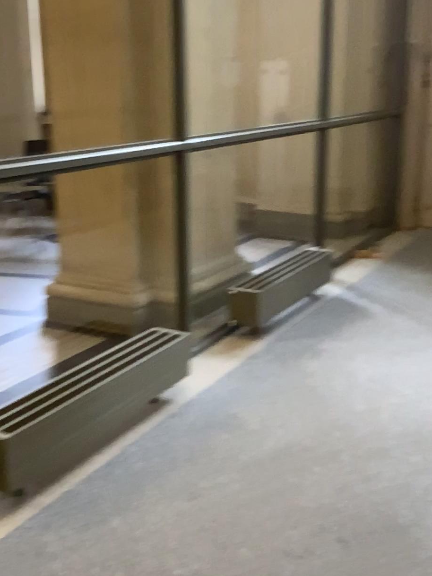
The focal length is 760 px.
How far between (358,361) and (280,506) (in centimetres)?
152

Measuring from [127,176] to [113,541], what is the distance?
8.27 feet

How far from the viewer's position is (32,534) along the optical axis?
8.36 feet

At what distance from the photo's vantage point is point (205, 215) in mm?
4937

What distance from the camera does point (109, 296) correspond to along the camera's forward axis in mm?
4624

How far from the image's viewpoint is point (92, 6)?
4198mm

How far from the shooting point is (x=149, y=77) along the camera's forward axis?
14.3ft

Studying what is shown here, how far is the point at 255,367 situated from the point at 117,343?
0.77 m

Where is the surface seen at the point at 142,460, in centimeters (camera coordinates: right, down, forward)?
(-29, 68, 302)

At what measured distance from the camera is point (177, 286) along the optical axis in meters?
4.68

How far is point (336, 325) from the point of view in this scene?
15.1 feet

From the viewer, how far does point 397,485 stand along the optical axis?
2.81m

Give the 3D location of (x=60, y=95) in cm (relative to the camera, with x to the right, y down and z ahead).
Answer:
(-90, -112, 443)

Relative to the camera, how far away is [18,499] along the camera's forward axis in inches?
108

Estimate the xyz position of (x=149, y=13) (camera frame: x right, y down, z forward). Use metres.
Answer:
(-0.37, -1.53, 4.25)

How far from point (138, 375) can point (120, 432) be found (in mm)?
255
